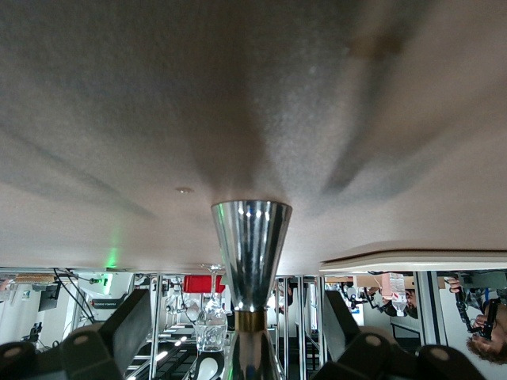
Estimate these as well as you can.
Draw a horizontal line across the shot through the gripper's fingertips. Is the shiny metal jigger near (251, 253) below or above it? Above
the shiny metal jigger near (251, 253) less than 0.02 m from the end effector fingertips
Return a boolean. False
